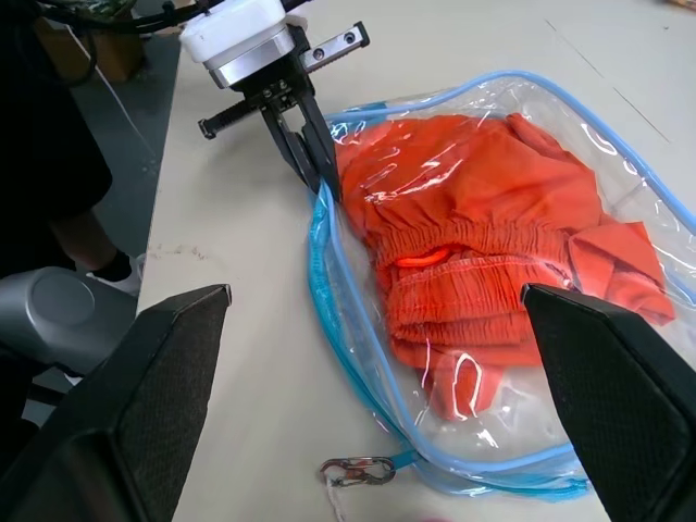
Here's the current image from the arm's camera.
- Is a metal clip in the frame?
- yes
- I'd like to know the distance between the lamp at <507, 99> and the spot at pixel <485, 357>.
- This image doesn't seem to have a lamp in it.
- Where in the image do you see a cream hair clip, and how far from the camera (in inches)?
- I'd need a view that shows the cream hair clip, and this one doesn't.
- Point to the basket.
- The camera can't see the basket from here.
